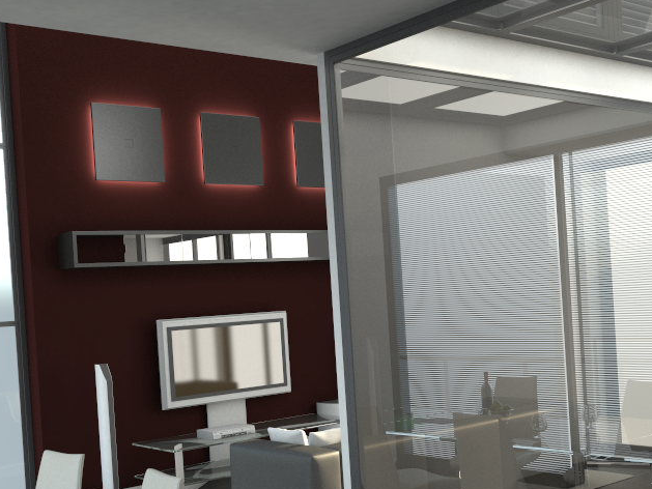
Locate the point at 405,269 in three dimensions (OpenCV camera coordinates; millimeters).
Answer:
(328, 105, 3783)

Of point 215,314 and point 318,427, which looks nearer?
point 215,314

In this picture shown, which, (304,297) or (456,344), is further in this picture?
(304,297)

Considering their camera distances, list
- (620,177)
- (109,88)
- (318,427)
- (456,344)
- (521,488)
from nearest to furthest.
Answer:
1. (620,177)
2. (521,488)
3. (456,344)
4. (109,88)
5. (318,427)

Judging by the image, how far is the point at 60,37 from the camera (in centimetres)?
799

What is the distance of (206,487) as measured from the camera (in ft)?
26.1

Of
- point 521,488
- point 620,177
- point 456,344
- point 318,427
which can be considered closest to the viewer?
point 620,177

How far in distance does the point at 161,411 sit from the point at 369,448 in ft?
15.3

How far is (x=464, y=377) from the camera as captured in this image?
3.54 m

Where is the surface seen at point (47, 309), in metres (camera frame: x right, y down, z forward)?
(-2.34, 0.55, 7.69)

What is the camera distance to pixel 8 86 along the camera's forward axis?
7.87 m

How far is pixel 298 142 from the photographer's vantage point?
9478 mm

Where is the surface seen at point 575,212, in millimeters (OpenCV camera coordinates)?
(849, -106, 3148)

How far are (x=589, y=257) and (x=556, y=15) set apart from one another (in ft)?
2.75

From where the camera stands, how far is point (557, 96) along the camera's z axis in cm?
321

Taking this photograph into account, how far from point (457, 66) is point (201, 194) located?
17.9 feet

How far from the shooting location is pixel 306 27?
149 inches

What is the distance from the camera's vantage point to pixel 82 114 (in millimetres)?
8049

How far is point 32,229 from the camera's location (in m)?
7.67

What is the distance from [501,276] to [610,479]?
2.68 ft

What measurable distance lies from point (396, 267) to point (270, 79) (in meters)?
5.89

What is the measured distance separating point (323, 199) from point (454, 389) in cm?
623
